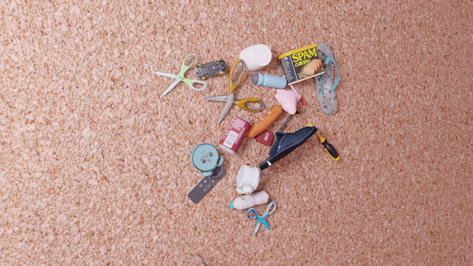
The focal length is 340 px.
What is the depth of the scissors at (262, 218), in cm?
116.6
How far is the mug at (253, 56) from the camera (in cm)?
110.4
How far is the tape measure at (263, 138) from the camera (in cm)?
116.4
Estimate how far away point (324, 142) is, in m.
1.246
